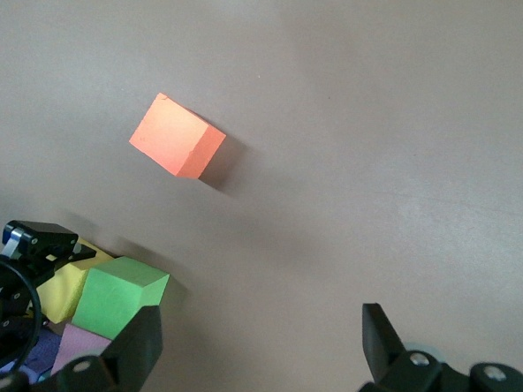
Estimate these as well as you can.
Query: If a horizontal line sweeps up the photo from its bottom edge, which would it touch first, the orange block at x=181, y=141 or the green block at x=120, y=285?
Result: The green block
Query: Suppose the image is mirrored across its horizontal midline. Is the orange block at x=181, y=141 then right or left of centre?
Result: Left
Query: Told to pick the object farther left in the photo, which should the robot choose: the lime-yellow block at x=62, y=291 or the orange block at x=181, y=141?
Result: The lime-yellow block
